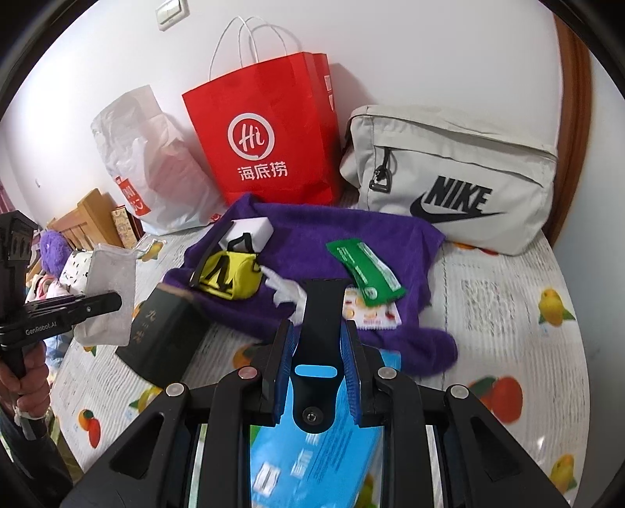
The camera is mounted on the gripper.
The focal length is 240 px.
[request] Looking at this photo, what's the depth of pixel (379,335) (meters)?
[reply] 0.226 m
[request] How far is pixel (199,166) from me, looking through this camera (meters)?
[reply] 0.433 m
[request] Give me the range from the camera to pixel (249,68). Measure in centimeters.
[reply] 24.9 cm
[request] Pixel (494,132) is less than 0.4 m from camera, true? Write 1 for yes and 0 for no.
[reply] 1
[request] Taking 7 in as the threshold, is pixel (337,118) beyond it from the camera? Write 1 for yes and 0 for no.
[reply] 1
